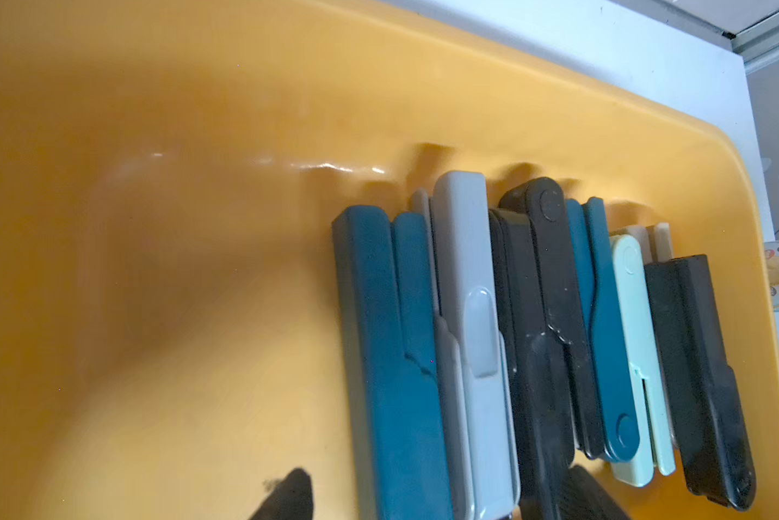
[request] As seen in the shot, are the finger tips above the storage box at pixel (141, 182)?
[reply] no
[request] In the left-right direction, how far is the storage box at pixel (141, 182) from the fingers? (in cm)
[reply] left by 10.3 cm
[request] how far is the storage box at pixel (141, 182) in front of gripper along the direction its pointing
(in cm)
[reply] about 6.6 cm
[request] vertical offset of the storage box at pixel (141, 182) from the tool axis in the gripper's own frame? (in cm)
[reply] up by 5.7 cm
